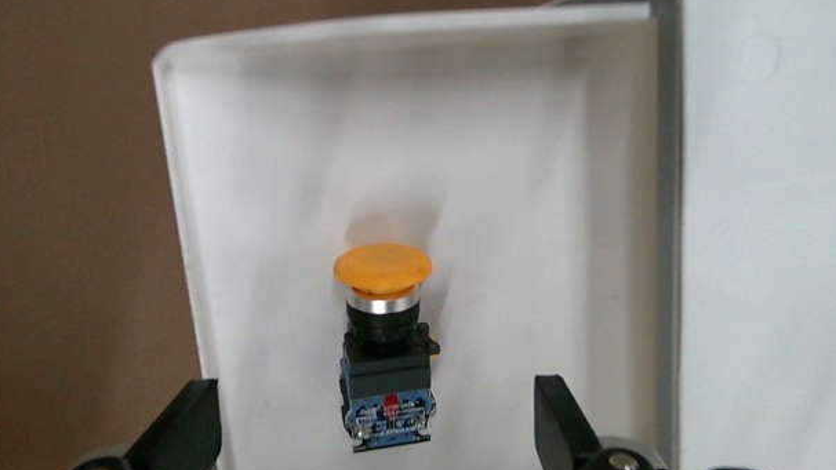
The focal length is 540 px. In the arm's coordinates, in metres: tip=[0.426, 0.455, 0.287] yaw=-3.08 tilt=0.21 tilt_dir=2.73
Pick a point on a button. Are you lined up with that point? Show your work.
Button: pixel (382, 335)
Going straight down, the gripper lands at: (360, 316)
Gap right in the image ≈ 0.008 m
Gap up in the image ≈ -0.009 m
Image right, in the arm's axes = (cos(yaw), sin(yaw)) = (cos(-3.08), sin(-3.08)) = (-0.998, -0.062)
Image up, in the arm's axes = (-sin(yaw), cos(yaw)) = (0.062, -0.998)
Move = gap right * image right + gap up * image up = 0.008 * (-0.998, -0.062) + (-0.009) * (0.062, -0.998) = (-0.009, 0.008) m
Goal = tip + move = (0.426, 0.455) + (-0.009, 0.008) = (0.417, 0.463) m
Length of the move = sqrt((-0.009)^2 + 0.008^2) = 0.012 m
Lined up (within 0.02 m)? 0.012 < 0.02, so yes
